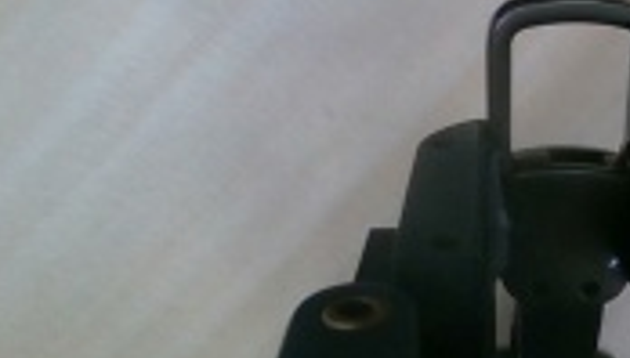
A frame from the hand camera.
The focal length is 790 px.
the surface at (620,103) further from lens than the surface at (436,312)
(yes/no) Yes
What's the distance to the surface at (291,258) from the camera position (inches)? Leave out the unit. 7.0
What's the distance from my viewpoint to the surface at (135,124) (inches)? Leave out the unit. 7.0
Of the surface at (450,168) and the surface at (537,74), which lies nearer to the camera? surface at (450,168)
